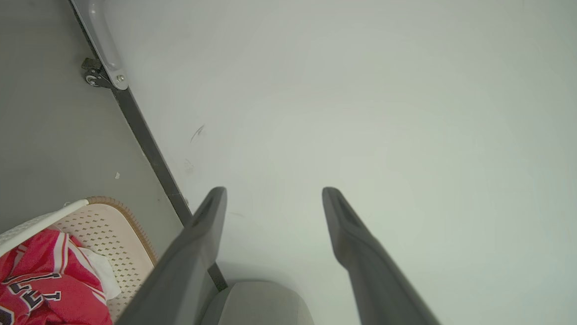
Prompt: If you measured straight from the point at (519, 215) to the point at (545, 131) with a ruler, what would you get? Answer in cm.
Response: 20.9cm

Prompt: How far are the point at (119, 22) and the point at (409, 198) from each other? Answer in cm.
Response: 78.3cm

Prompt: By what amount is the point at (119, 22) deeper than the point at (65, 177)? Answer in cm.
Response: 6.8cm

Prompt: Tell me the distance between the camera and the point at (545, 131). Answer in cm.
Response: 50.2cm

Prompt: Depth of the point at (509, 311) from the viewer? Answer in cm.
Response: 71.0cm

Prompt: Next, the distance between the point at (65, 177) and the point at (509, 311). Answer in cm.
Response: 118.4cm

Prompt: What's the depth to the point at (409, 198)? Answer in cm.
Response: 60.9cm

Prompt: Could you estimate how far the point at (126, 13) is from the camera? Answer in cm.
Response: 50.0cm

